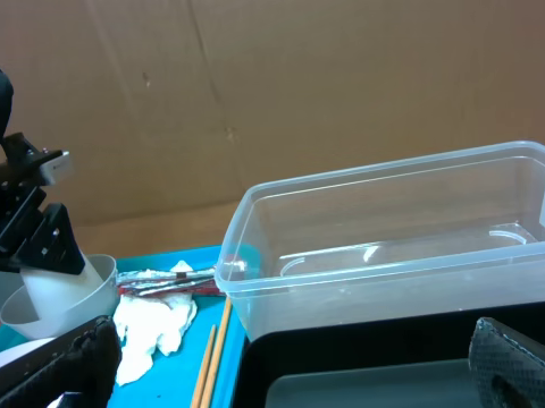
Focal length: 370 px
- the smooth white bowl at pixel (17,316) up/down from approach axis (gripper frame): down by 20.3 centimetres
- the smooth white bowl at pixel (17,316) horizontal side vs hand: left
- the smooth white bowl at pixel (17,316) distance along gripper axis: 23.1 centimetres
